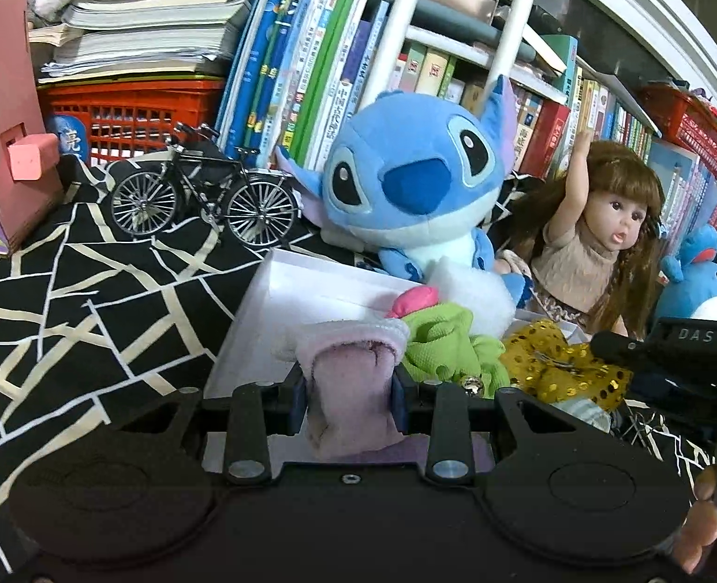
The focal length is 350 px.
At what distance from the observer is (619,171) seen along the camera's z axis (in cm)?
24.2

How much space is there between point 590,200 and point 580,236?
0.040 m

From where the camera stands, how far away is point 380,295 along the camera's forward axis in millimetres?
264

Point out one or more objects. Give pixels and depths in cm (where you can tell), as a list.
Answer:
- red basket [129, 116]: 25.3 cm
- bow [561, 368]
- white sponge [469, 289]: 22.4 cm
- black patterned cloth [73, 289]: 18.8 cm
- model bicycle [203, 194]: 28.4 cm
- pale pink sock [348, 363]: 13.5 cm

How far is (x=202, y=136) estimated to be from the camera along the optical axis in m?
0.270

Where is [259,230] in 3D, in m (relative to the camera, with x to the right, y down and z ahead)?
(-0.091, -0.056, 0.308)

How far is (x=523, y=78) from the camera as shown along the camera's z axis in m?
0.291

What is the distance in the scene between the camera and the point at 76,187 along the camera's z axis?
0.259 metres

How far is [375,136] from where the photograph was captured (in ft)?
0.729

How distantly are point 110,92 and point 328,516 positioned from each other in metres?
0.371

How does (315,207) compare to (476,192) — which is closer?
(476,192)

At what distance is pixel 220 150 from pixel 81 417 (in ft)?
0.875

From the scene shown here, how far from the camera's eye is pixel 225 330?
8.54 inches

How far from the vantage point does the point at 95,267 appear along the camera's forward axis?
215 mm

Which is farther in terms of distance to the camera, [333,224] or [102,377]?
[333,224]

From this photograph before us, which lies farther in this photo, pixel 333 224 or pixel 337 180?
pixel 333 224

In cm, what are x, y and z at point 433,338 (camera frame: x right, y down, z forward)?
(4.0, 2.5, 18.2)

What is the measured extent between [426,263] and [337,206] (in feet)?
0.275
